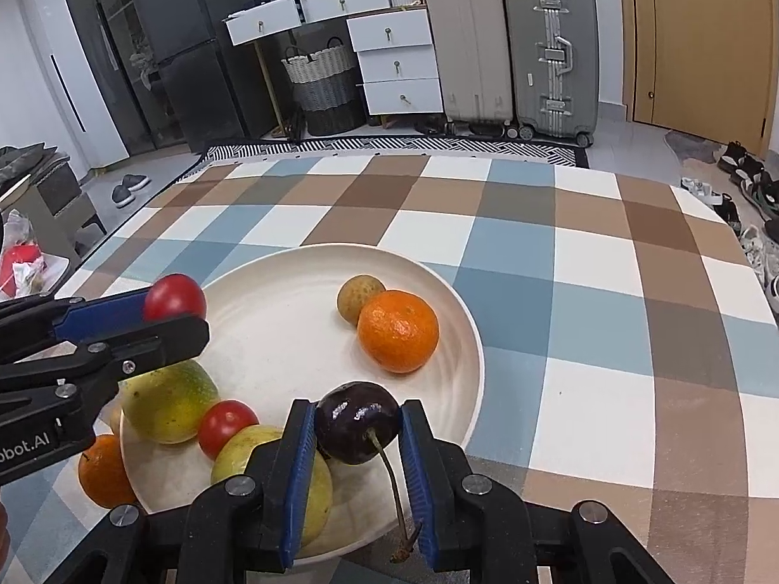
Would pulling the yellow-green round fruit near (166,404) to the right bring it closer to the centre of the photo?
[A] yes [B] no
A
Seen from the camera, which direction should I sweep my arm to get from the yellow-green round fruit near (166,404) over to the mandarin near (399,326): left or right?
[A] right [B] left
A
